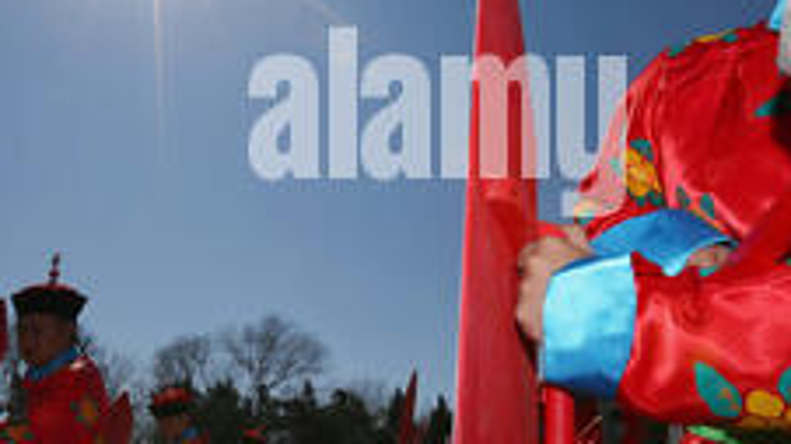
Seen from the camera, pixel x=764, y=379 lies at a depth of 31.0 in.
From the lens, the blue sleeve cuff at pixel x=589, y=326 is about 32.4 in away.
Seen from the camera, pixel x=488, y=242 lies at a depth of 33.7 in.
The range from the camera to pixel x=558, y=326 is 32.5 in.
In this image, the depth of pixel x=484, y=403 is roughly 32.0 in.
